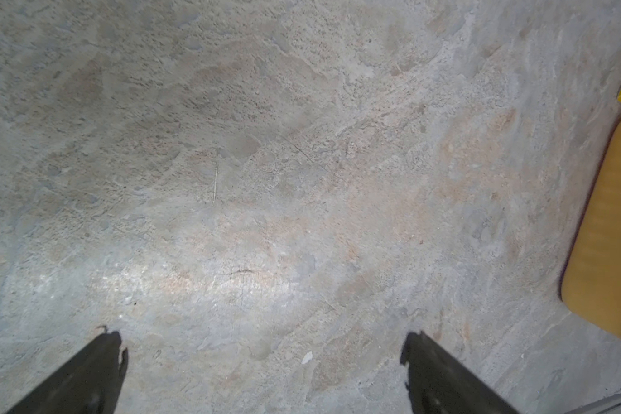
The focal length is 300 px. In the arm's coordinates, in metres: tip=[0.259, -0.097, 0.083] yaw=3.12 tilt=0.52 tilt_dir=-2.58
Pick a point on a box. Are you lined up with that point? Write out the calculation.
Box: at (613, 227)
Where the gripper would land: (206, 249)
Error right in the image: about 0.408 m
Error up in the image: about -0.041 m, after correcting for the viewing angle (in raw pixels, the point is above the landing spot)
Image right, in the arm's axes = (cos(yaw), sin(yaw)) = (cos(3.12), sin(3.12)) = (-1.000, 0.022)
Image up, in the arm's axes = (-sin(yaw), cos(yaw)) = (-0.022, -1.000)
Move = error right * image right + error up * image up = 0.408 * (-1.000, 0.022) + (-0.041) * (-0.022, -1.000) = (-0.407, 0.050) m
Target = tip + move = (0.259, -0.097) + (-0.407, 0.050) = (-0.148, -0.047) m
Distance to move = sqrt((-0.407)^2 + 0.050^2) = 0.410 m
Lined up (within 0.02 m)? 0.410 >= 0.02, so no
